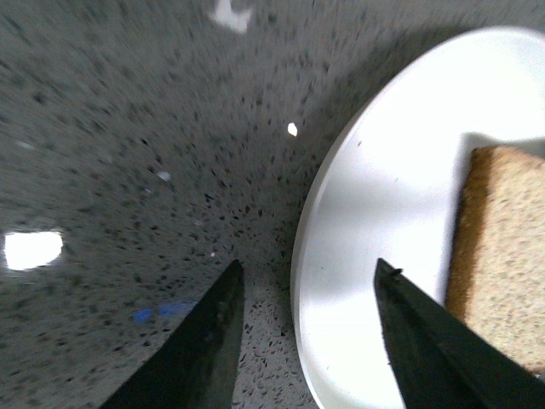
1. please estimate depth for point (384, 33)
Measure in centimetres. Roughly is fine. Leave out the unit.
13
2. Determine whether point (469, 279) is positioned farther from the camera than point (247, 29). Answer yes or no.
Yes
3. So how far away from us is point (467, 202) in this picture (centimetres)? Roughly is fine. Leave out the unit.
15
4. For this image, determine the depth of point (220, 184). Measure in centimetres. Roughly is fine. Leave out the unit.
11
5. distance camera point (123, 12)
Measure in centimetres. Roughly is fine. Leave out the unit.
9
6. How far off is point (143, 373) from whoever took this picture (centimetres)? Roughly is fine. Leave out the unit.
6
